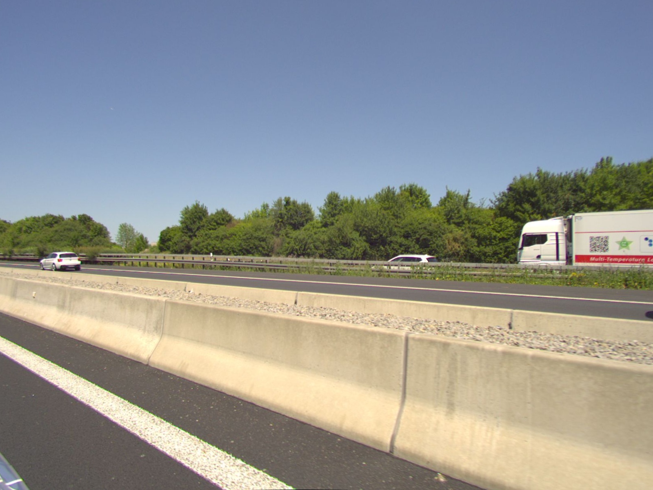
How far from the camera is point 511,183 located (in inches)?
1982

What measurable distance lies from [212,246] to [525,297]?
203 feet

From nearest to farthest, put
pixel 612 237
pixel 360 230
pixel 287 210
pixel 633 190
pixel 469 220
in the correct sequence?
1. pixel 612 237
2. pixel 633 190
3. pixel 469 220
4. pixel 360 230
5. pixel 287 210

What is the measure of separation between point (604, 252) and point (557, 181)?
26699 mm

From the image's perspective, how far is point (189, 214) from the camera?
74.0 metres

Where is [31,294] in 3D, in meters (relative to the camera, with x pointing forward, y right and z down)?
(8.48, -6.39, 1.04)

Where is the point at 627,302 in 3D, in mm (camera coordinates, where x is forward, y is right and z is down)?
(11151, 7868, 1469)

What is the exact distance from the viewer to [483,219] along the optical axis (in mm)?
49782

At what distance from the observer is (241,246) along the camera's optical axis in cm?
6530

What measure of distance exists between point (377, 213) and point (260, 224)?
21124mm

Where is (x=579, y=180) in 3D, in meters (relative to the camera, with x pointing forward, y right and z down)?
(46.29, 27.67, -6.92)

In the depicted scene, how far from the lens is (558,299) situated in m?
11.9

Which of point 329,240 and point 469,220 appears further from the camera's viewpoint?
point 329,240

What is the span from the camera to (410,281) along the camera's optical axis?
60.3 ft

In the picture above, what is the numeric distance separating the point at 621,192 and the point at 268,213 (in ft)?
180

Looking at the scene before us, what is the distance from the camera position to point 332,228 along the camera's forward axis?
59514 mm

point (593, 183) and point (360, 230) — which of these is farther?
point (360, 230)

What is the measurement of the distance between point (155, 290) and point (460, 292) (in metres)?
9.83

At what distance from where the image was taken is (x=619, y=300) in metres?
11.6

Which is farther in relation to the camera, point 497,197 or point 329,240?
point 329,240

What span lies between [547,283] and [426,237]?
33408mm

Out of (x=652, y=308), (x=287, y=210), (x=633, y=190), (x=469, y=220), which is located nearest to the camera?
(x=652, y=308)

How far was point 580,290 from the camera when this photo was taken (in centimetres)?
1406
